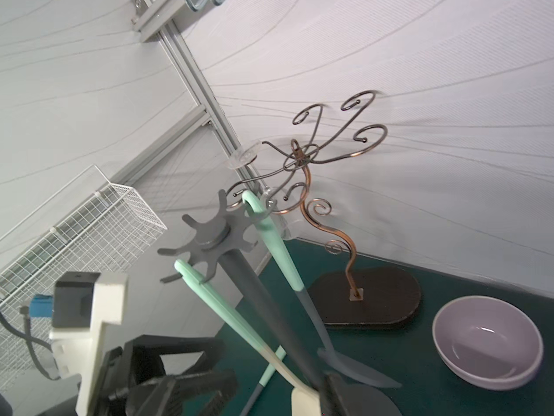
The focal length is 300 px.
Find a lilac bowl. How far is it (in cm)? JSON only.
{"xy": [488, 342], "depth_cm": 42.6}
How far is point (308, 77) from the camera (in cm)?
46.8
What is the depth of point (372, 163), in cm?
51.1
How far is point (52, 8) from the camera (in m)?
0.480
